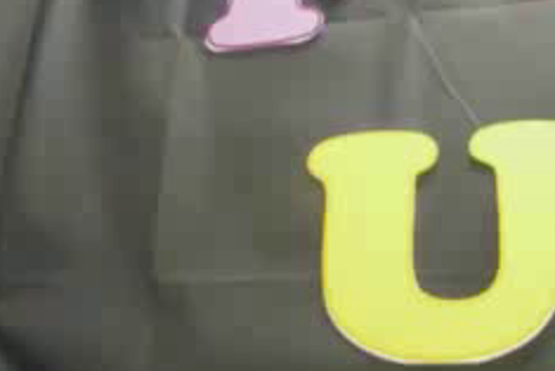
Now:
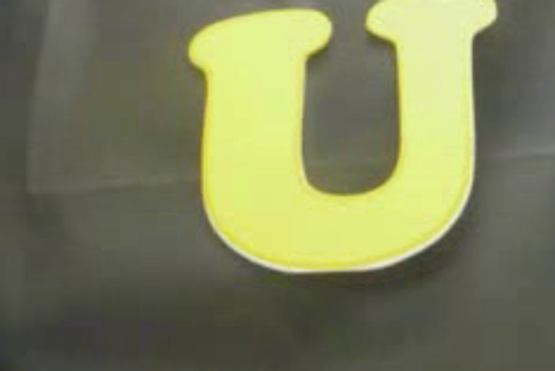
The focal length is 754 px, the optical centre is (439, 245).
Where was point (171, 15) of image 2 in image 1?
[286, 124]
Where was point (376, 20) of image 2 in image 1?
[478, 146]
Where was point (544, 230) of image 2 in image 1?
out of view
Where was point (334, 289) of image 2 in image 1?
out of view
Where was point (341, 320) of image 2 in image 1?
out of view
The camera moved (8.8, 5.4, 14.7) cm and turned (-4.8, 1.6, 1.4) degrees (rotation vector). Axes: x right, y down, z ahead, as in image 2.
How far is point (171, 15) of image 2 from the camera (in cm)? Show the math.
Same point in image 1: (286, 124)
Lens distortion: too large to triangulate
Depth by eye ≈ 85.1 cm
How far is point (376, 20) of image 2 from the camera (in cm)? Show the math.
Same point in image 1: (478, 146)
Lens distortion: too large to triangulate
Depth by eye ≈ 80.2 cm
